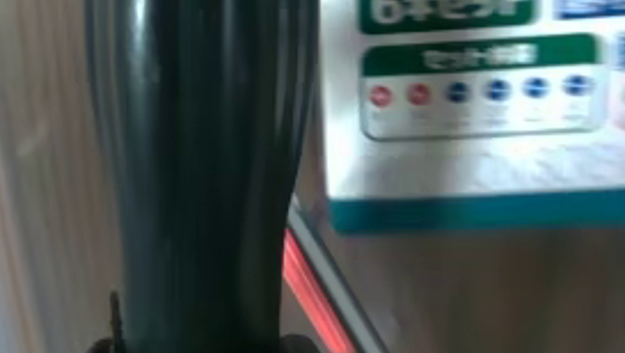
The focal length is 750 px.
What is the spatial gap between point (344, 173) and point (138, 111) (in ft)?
0.223

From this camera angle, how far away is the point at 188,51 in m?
0.069

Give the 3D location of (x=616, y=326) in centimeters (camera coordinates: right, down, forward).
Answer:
(6.6, 3.3, 17.8)

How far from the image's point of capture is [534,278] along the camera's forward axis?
174mm

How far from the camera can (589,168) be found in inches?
5.33

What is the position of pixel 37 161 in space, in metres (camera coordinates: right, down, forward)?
(-0.062, -0.003, 0.160)

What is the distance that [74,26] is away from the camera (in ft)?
0.493

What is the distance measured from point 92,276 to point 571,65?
109 millimetres

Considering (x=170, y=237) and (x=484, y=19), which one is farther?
(x=484, y=19)

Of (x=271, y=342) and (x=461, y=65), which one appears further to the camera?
(x=461, y=65)

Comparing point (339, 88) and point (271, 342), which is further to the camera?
point (339, 88)

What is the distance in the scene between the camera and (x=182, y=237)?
0.244 ft

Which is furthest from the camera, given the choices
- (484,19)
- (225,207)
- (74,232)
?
(74,232)

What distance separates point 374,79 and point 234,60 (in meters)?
0.062

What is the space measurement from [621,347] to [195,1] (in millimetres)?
147

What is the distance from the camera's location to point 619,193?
0.137 metres

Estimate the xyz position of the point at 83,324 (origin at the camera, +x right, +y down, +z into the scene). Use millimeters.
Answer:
(-55, 35, 173)

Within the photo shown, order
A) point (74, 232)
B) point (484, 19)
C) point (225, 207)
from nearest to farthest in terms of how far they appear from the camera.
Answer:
point (225, 207), point (484, 19), point (74, 232)

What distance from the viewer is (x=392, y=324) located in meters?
0.175

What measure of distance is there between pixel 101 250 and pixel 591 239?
10.7cm

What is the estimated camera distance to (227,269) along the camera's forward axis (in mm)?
76

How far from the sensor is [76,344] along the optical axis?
0.175 m

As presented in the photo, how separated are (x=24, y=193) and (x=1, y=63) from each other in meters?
0.030
